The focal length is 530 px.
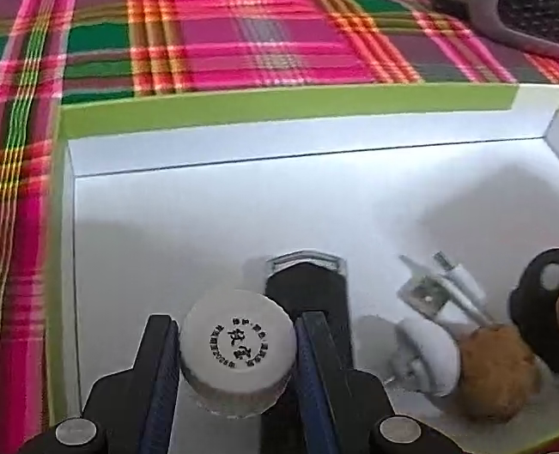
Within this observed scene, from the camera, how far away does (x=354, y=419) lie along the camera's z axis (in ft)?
0.279

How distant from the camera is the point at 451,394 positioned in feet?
0.521

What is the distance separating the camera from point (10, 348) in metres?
0.149

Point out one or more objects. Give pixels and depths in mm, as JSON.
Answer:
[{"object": "white bottle cap", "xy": [239, 351], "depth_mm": 114}]

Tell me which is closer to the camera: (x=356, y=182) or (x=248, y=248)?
(x=248, y=248)

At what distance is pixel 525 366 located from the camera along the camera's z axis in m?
0.141

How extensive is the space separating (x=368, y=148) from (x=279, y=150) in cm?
4.3

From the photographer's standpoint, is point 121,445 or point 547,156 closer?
point 121,445

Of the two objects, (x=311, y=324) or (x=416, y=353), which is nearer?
(x=311, y=324)

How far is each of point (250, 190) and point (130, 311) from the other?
0.070m

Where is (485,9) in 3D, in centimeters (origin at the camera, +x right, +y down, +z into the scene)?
(14.6, -14.8, 32.6)

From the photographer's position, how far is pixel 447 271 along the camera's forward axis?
17.6cm

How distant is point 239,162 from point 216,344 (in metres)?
0.115

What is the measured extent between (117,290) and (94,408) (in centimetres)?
8.5

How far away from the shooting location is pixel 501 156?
24.5 centimetres

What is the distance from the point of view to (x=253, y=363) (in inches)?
4.43

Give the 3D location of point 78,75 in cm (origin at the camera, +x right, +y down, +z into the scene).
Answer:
(-10.3, -7.8, 25.1)

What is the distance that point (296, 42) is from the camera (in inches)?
11.85
